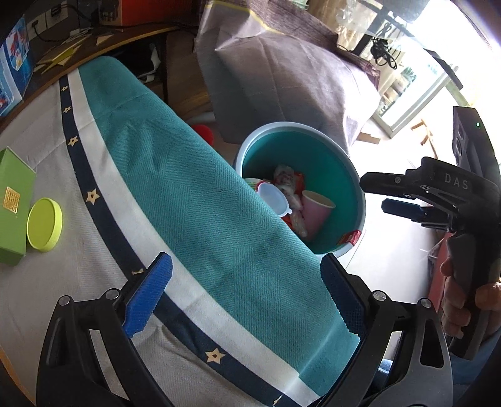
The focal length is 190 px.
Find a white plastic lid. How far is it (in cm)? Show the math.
Position in the image: (270, 194)
Endpoints: (260, 183), (289, 213)
Span in the image = √((289 − 260)² + (213 − 183)²) = 42 px
Physical span ≈ 6.8 cm
Distance = focal length × physical span ÷ span in the image = 190 × 6.8 ÷ 42 = 30.8 cm
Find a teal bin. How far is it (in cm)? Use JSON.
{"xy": [298, 146], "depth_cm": 35.0}
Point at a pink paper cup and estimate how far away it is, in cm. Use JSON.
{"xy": [317, 207], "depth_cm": 32.9}
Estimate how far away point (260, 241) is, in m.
0.167
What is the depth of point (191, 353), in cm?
11.5
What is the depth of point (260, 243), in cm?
16.6
